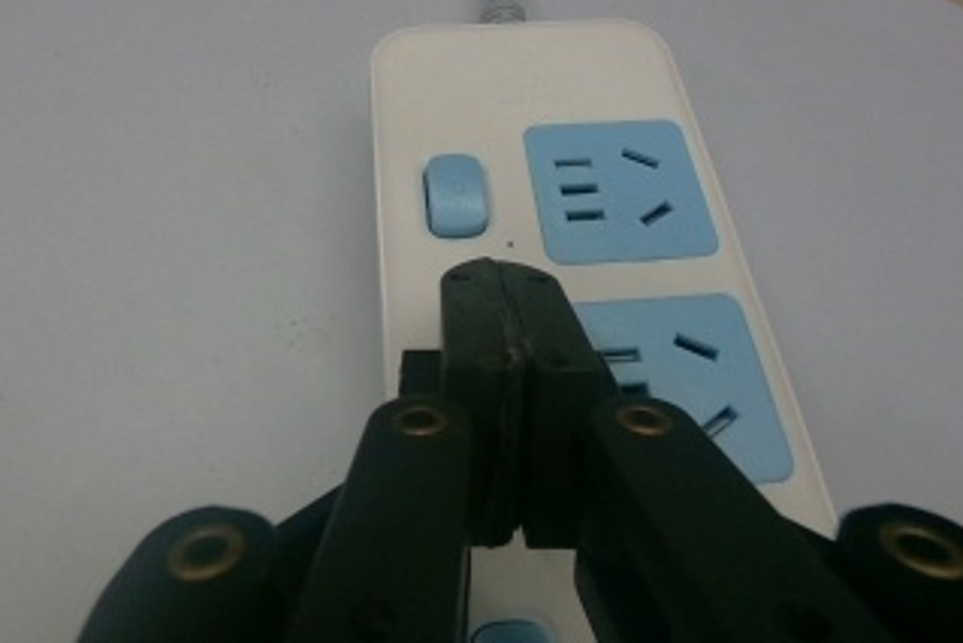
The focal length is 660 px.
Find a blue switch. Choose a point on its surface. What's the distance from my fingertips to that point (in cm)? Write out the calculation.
Where the fingertips would meet: pixel (488, 318), depth ≈ 11.2 cm
Blue switch: pixel (454, 194), depth ≈ 12.7 cm
Ahead = object depth - fingertip depth = 12.7 - 11.2 = 1.5 cm
Right of the fingertips ≈ -0.5 cm
Down from the fingertips ≈ -2.3 cm
Total distance = √(ahead² + right² + down²) = √(1.5² + (-0.5)² + (-2.3)²) = 2.8 cm
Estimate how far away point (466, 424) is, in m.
0.07
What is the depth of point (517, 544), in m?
0.08
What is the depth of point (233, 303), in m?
0.15
